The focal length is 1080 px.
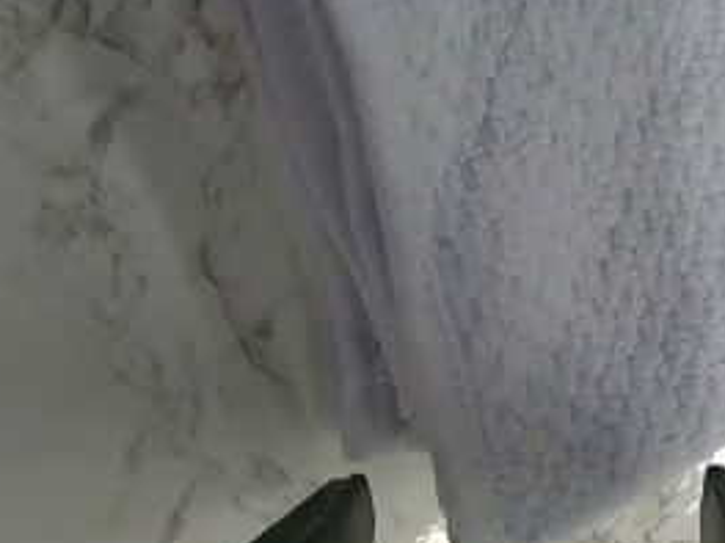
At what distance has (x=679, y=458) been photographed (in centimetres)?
15.2

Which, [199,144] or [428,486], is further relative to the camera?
[428,486]

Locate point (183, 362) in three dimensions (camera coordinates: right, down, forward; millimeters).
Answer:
(-23, 12, 148)

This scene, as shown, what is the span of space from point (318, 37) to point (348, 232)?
24mm

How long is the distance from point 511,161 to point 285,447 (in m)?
0.055

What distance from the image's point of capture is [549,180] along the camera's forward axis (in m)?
0.135

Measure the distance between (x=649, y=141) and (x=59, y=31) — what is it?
0.235 feet

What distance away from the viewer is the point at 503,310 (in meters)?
0.136

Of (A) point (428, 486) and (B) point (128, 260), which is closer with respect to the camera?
(B) point (128, 260)

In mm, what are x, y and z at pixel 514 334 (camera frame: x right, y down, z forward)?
(19, 8, 138)

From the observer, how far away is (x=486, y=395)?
13.8 cm

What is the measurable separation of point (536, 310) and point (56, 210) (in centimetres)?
5.9

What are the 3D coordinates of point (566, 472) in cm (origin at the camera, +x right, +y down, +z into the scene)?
(2.8, 2.8, 14.6)

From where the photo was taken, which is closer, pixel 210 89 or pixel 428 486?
pixel 210 89

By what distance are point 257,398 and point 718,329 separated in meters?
0.066

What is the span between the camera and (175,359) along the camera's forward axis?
0.485 feet

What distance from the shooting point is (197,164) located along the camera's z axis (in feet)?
0.460

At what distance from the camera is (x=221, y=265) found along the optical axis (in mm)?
146

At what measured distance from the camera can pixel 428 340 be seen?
0.132 meters

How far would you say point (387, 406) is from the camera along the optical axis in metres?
0.148

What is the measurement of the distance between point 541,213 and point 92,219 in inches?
2.15
